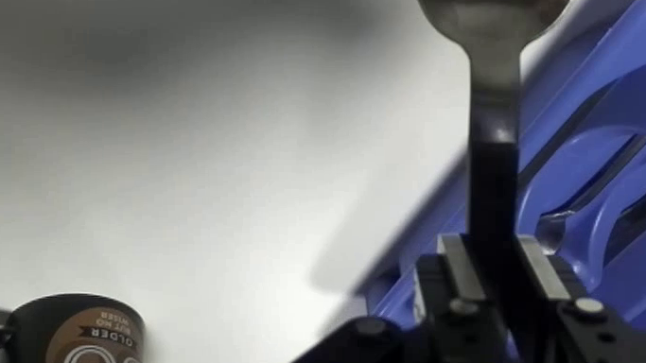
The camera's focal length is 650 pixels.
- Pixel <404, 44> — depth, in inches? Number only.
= 12.5
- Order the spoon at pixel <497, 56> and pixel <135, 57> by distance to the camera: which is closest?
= spoon at pixel <497, 56>
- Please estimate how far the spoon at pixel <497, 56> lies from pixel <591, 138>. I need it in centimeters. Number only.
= 24.5
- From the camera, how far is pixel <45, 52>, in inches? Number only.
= 11.5
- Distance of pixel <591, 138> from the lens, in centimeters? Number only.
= 37.1
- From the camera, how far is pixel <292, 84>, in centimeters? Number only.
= 32.6
